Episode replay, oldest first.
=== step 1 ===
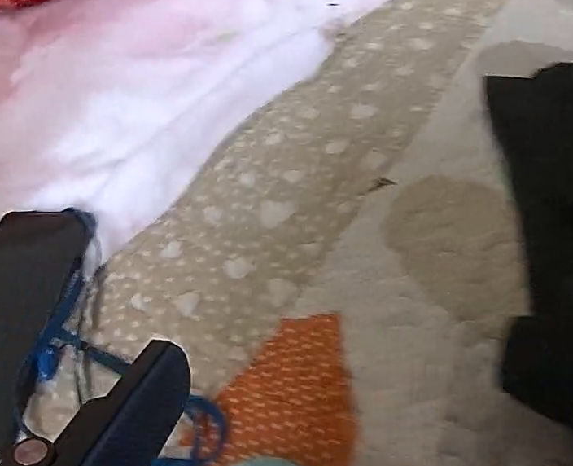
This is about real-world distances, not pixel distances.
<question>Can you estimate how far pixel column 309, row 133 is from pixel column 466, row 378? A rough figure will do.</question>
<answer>18 centimeters</answer>
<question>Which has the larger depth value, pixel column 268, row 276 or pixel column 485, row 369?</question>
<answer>pixel column 268, row 276</answer>
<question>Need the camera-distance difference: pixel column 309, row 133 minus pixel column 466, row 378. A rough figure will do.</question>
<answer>11 centimeters</answer>
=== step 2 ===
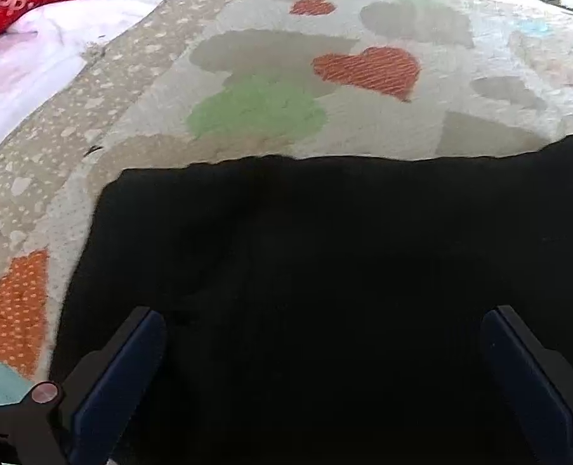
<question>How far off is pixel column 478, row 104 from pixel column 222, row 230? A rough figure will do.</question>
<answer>23 centimeters</answer>
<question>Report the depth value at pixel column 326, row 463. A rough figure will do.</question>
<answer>11 centimeters</answer>
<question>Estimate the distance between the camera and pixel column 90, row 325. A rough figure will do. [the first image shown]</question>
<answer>22 centimeters</answer>
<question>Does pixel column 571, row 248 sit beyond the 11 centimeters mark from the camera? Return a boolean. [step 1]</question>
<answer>true</answer>
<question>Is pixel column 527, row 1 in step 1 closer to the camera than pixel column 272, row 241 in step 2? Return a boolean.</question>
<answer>false</answer>
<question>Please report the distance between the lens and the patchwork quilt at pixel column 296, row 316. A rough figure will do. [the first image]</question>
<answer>22 centimeters</answer>
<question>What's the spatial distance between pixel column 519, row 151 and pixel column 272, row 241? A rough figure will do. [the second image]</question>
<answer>19 centimeters</answer>
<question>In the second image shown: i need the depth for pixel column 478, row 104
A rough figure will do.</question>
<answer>27 centimeters</answer>
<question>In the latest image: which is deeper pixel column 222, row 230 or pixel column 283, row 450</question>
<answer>pixel column 222, row 230</answer>
